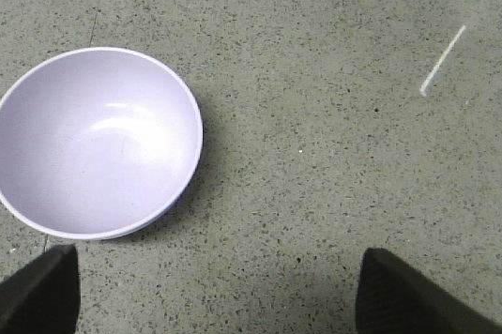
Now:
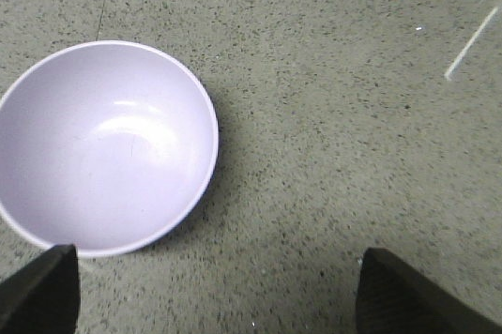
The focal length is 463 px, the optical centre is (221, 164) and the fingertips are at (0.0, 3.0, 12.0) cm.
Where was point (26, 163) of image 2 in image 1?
[23, 160]
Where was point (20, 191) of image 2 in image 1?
[18, 185]
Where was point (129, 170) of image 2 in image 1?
[120, 167]
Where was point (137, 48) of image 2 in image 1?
[128, 54]
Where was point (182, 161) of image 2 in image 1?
[168, 159]
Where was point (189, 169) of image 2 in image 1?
[174, 166]
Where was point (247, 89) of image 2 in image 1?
[229, 94]
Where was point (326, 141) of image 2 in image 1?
[302, 140]
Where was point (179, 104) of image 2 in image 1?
[167, 105]
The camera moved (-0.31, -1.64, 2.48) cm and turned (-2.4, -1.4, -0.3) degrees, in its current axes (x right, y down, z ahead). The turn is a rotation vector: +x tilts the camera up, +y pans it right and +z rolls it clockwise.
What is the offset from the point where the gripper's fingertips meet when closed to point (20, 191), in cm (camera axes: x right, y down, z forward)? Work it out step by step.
In image 1: (18, 185)
Lens distortion: small
With the camera's turn undone = (18, 185) rotated by (2.4, 1.4, 0.3) degrees = (31, 164)
Shift in y = 164 - 191 = -27 px
Pixels from centre = 164 - 164 = 0 px
Depth = (focal length * move down - pixels from centre * move ahead) / shift = (463 * (-1.64) - 0 * 2.48) / (-27) = (-759.32 - 0) / (-27) = -759.32 / (-27) = 28.1 cm
Right of the camera = (x - centre x) * depth / focal length = (20 - 221) * 28.1 / 463 = -12.2 cm
Down from the camera = (y - centre y) * depth / focal length = (191 - 164) * 28.1 / 463 = 1.6 cm
Offset = (right, down, depth) - fingertips = (-12.2, 1.6, 28.1) - (0.0, 3.0, 12.0) = (-12.2, -1.4, 16.1) cm
Would closing now pinch that exact spot? no
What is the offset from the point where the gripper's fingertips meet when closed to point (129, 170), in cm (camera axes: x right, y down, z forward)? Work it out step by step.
In image 1: (120, 167)
Lens distortion: small
With the camera's turn undone = (120, 167) rotated by (2.4, 1.4, 0.3) degrees = (132, 147)
Shift in y = 147 - 170 = -23 px
Pixels from centre = 147 - 164 = -17 px
Depth = (focal length * move down - pixels from centre * move ahead) / shift = (463 * (-1.64) - (-17) * 2.48) / (-23) = (-759.32 - (-42.16)) / (-23) = -717.16 / (-23) = 31.2 cm
Right of the camera = (x - centre x) * depth / focal length = (129 - 221) * 31.2 / 463 = -6.2 cm
Down from the camera = (y - centre y) * depth / focal length = (170 - 164) * 31.2 / 463 = 0.4 cm
Offset = (right, down, depth) - fingertips = (-6.2, 0.4, 31.2) - (0.0, 3.0, 12.0) = (-6.2, -2.6, 19.2) cm
Would closing now pinch that exact spot? no
